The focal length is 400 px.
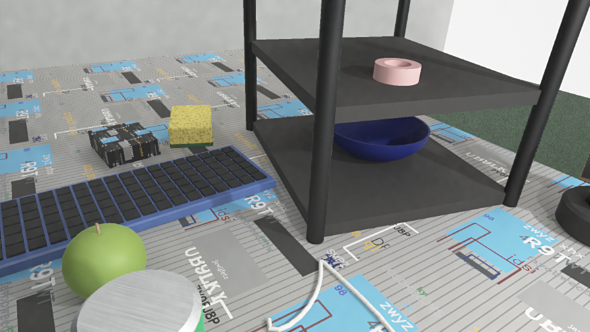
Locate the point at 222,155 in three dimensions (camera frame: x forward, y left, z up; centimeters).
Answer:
(59.6, 10.8, 1.5)

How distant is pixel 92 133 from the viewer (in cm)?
62.2

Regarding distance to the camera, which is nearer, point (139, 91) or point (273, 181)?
point (273, 181)

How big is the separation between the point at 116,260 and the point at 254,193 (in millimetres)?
222

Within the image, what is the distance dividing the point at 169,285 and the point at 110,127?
1.625ft

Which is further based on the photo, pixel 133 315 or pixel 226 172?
pixel 226 172

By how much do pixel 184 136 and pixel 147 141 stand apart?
6.0cm

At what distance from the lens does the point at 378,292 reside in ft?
1.279

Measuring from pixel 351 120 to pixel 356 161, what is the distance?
0.205m

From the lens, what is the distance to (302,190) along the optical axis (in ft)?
1.697

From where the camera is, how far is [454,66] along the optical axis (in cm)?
54.9

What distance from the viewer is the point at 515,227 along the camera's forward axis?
49.3 cm

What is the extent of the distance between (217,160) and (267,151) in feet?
0.283

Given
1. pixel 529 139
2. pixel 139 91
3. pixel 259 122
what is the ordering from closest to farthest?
pixel 529 139, pixel 259 122, pixel 139 91

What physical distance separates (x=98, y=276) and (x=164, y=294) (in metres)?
0.149

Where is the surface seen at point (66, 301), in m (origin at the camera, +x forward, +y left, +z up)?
(0.366, 0.211, -0.125)

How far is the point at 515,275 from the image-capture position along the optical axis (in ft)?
1.370

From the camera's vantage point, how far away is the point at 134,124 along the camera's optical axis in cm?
65.8

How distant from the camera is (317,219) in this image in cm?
43.3

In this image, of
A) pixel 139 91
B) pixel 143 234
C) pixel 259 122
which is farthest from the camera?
pixel 139 91

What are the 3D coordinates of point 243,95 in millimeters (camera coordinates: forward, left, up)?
(894, 117, 158)

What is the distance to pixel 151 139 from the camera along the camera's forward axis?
1.999ft
